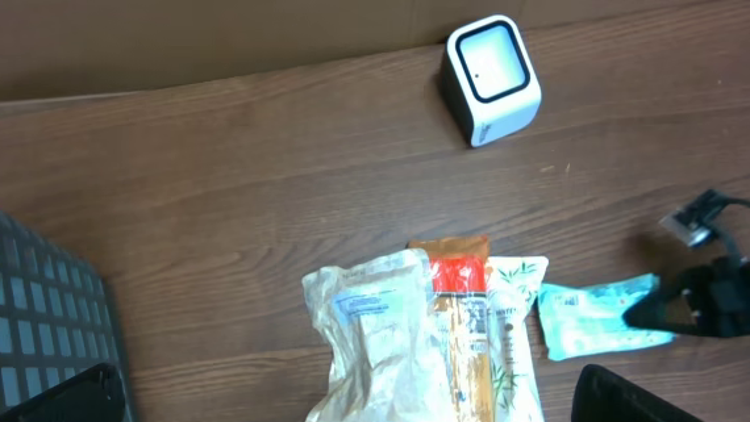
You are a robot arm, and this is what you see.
L/R offset to the teal packet at x=580, y=310 from the tips?

right: 10.2 inches

From the camera, how far is the teal packet at x=580, y=310?

18.0 inches

